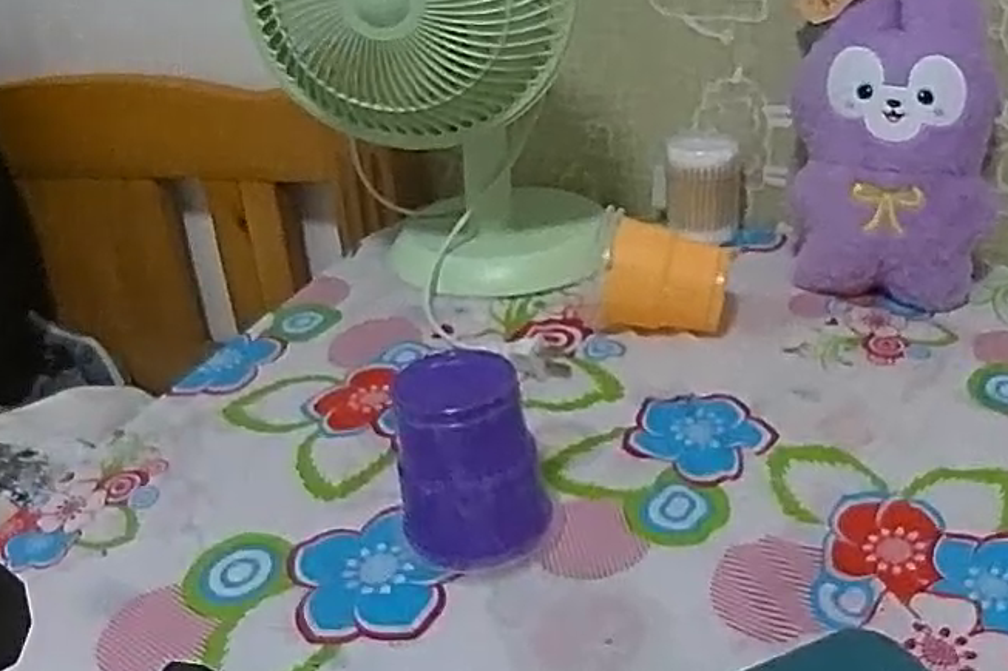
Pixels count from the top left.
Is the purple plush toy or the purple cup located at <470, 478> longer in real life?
The purple plush toy

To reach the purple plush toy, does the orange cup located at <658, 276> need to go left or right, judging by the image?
Right

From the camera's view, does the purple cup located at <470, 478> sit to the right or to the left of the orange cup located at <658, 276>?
Left

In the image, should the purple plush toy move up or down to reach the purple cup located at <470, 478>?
Down

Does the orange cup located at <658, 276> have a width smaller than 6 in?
Yes

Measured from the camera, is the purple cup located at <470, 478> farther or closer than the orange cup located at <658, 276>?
Closer

